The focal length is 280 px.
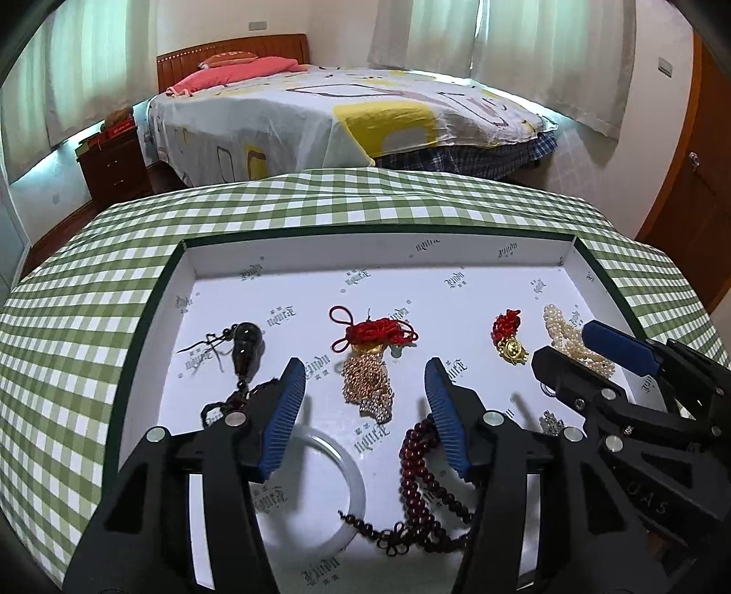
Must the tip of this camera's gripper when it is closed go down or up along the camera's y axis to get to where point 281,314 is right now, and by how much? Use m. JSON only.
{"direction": "up", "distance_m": 0.022}

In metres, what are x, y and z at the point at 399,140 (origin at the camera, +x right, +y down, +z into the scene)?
(0.055, -0.249, 0.407)

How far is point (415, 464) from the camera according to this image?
0.11m

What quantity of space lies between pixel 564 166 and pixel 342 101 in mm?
1454

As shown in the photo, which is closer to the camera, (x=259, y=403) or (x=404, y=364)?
(x=259, y=403)

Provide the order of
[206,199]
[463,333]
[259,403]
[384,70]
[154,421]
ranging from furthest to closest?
[384,70] > [206,199] > [463,333] > [154,421] > [259,403]

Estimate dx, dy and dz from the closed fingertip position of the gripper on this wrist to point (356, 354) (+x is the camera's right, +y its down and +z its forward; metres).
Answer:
(-0.005, -0.001, 0.025)

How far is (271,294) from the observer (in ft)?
0.60

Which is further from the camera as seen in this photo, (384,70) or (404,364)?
(384,70)

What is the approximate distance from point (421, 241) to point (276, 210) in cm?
14.7

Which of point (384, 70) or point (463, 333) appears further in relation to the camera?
point (384, 70)

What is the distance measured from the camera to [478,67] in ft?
3.70

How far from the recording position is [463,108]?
63.7 cm

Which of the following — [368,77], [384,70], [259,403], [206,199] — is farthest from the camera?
[384,70]

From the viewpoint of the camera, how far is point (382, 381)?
13.8 centimetres

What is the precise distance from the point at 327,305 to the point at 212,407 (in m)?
0.09

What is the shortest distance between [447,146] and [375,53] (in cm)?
171.7

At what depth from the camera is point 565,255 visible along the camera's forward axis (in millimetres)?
217

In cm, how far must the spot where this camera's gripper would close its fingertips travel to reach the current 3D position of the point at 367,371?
0.9

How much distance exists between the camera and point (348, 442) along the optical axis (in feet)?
0.40

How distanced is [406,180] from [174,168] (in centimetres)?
132.6

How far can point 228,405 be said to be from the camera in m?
0.12

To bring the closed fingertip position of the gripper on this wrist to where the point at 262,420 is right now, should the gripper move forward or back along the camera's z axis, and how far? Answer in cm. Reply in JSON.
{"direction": "back", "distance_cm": 5.5}

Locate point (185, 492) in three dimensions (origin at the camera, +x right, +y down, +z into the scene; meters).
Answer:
(-0.053, 0.058, 0.054)

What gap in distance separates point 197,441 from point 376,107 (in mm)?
449

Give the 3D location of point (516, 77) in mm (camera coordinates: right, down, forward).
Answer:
(797, -1150, 991)

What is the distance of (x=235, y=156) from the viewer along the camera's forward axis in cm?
53.2
